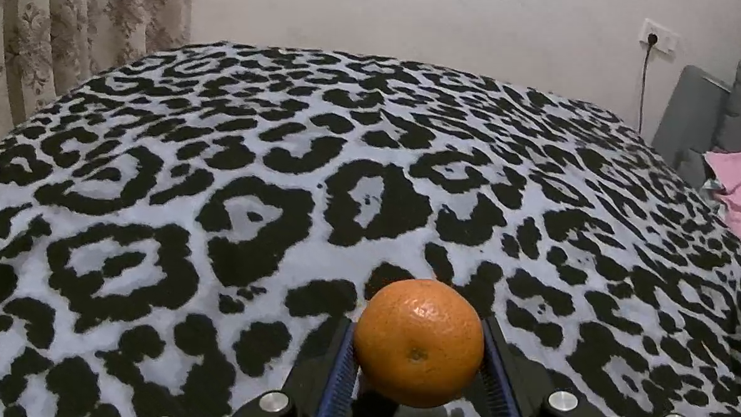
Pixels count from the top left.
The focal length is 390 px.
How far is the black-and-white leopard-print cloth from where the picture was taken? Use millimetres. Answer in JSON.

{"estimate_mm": 183}

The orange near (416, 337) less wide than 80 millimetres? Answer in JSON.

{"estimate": true}

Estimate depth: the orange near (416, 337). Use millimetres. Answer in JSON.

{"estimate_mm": 100}

